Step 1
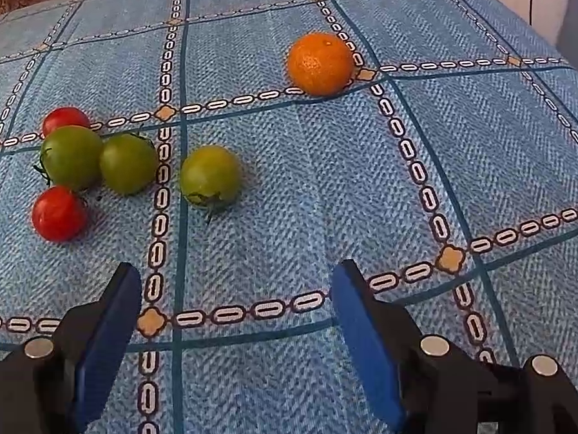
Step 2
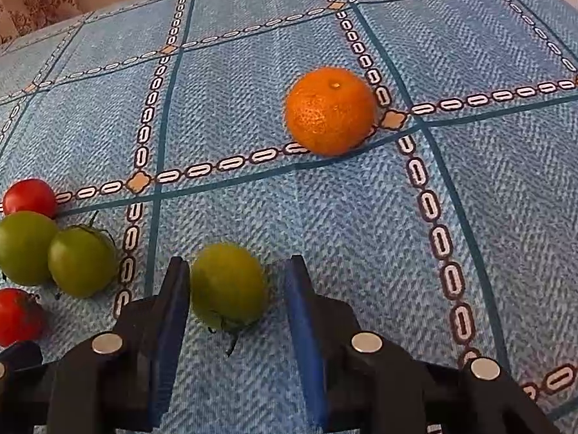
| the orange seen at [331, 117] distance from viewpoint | 16 cm |
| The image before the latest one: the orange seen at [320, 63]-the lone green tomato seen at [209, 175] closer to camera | The lone green tomato |
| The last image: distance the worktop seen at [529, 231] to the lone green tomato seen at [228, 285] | 11 cm |
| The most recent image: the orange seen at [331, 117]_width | 4 cm |
